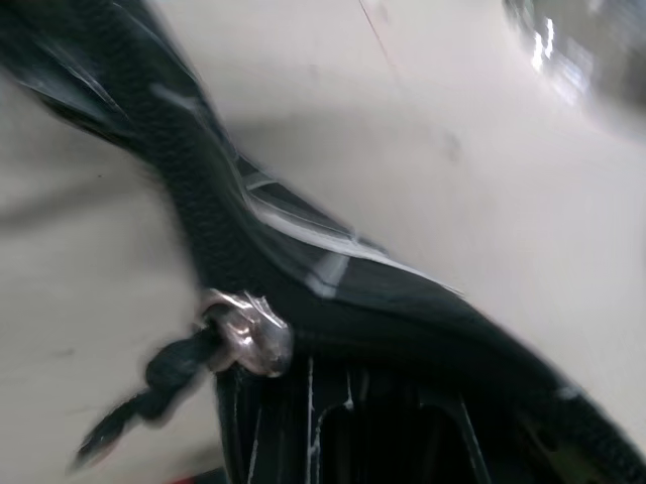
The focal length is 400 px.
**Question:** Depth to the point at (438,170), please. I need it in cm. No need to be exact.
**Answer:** The camera is 23 centimetres from the point at (438,170).

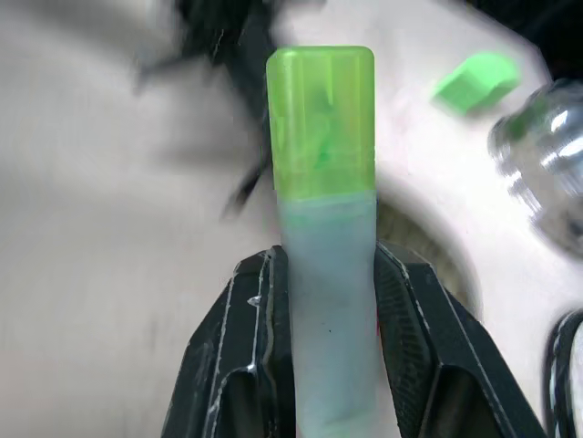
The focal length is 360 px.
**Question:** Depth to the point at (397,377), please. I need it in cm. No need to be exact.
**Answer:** The camera is 7 centimetres from the point at (397,377).

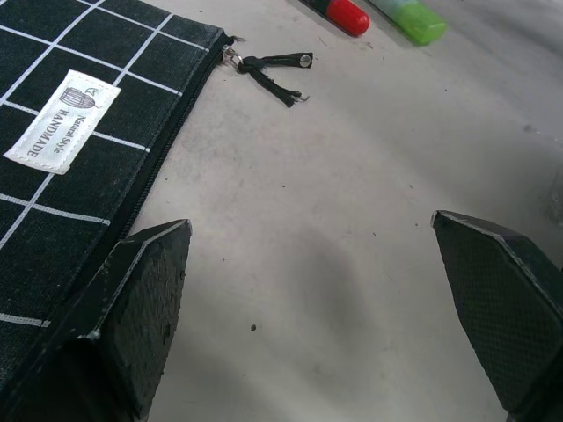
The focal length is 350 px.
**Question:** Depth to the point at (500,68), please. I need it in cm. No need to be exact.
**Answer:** The camera is 26 centimetres from the point at (500,68).

